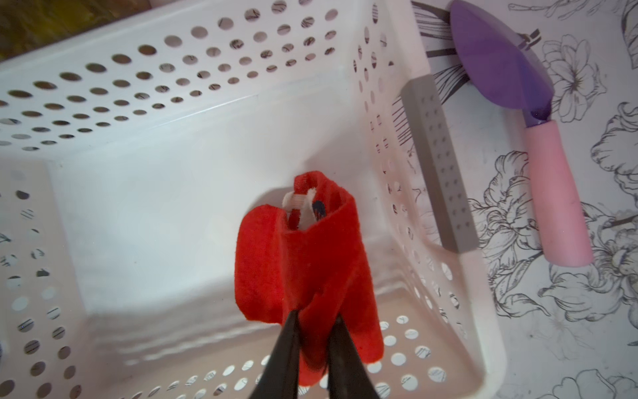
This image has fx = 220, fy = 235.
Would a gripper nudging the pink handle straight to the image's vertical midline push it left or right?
Left
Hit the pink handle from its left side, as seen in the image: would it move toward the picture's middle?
No
